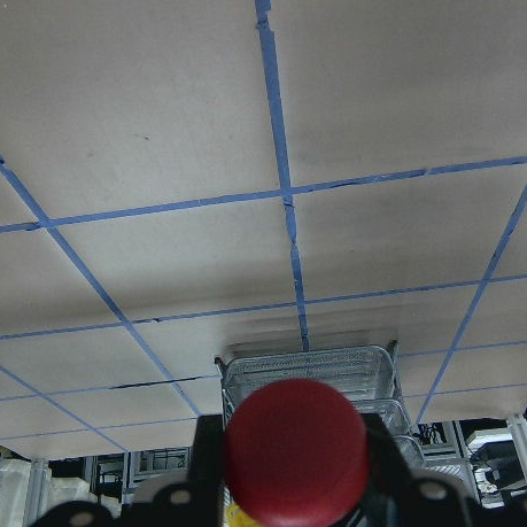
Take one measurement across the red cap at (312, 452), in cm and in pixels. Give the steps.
Physical size ≈ 3.5 cm
Endpoints: (225, 452), (366, 452)
Size in pixels = 366 − 225 = 141 px
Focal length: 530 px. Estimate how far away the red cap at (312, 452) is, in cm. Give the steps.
Depth = focal length × physical size ÷ size in pixels = 530 × 3.5 ÷ 141 = 13.2 cm
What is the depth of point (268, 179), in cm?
49.5
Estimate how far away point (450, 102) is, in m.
0.43
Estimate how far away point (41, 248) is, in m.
0.57
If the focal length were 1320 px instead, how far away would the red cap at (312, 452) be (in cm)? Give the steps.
Depth = focal length × physical size ÷ size in pixels = 1320 × 3.5 ÷ 141 = 32.8 cm
